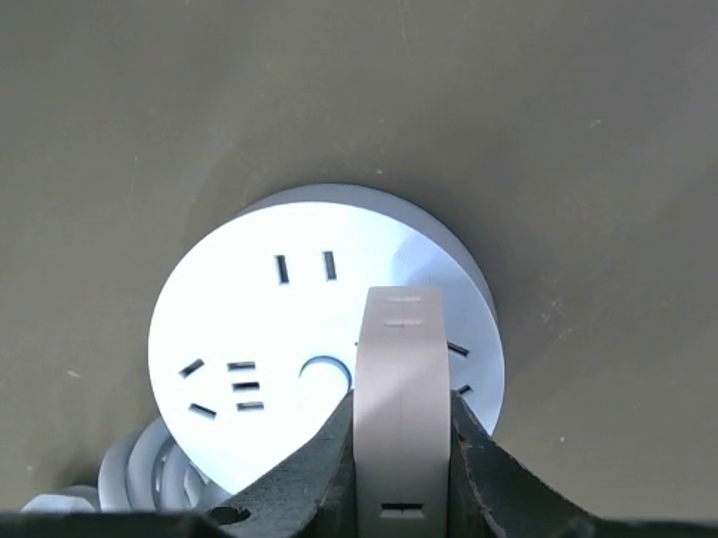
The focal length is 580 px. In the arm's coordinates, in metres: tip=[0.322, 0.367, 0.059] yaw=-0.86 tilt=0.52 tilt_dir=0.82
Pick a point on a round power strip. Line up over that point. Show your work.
Round power strip: pixel (258, 310)
Where the gripper would land: (416, 338)
Offset right in the picture ≈ -0.040 m
Offset up in the picture ≈ 0.019 m
Picture right, in the arm's axes = (cos(yaw), sin(yaw)) = (cos(-0.86), sin(-0.86)) = (0.652, -0.758)
Picture up, in the arm's axes = (-sin(yaw), cos(yaw)) = (0.758, 0.652)
Move = offset right × picture right + offset up × picture up = -0.040 × (0.652, -0.758) + 0.019 × (0.758, 0.652) = (-0.012, 0.043) m
Goal = tip + move = (0.322, 0.367) + (-0.012, 0.043) = (0.310, 0.410) m
Distance to move = √((-0.012)² + 0.043²) = 0.045 m
Lined up to begin with (within 0.02 m)? 0.045 ≥ 0.02, so no
